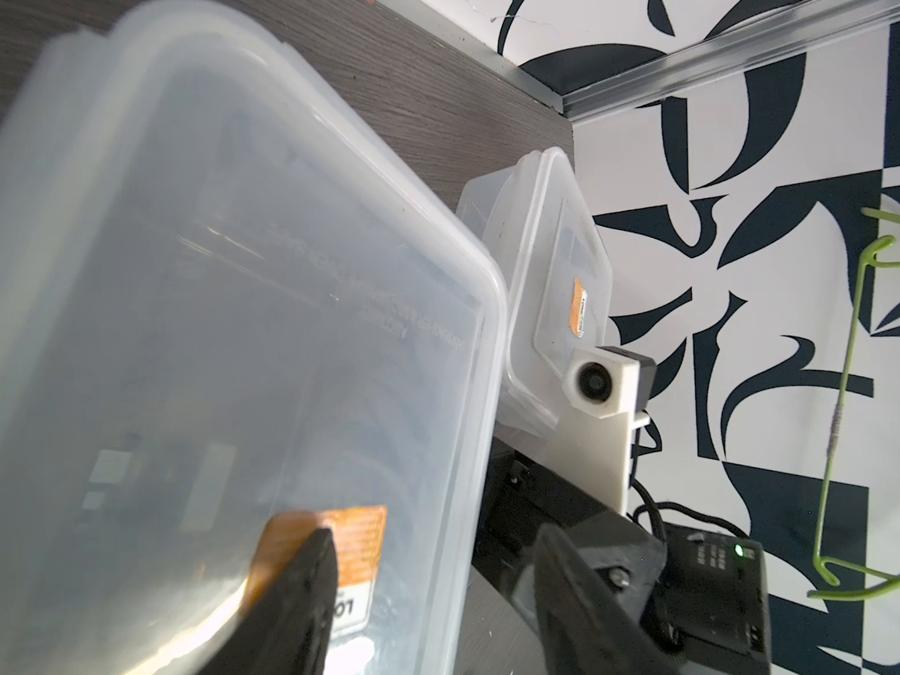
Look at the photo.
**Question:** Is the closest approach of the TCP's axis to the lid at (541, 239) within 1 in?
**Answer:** No

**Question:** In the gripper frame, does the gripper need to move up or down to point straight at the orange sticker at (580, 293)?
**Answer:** down

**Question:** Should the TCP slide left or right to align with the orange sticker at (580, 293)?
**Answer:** right

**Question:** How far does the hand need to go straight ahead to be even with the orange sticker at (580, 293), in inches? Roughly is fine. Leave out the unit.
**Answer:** 9

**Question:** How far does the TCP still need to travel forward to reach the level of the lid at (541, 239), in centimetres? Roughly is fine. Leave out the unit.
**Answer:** 19

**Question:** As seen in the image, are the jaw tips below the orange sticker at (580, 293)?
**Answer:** Yes

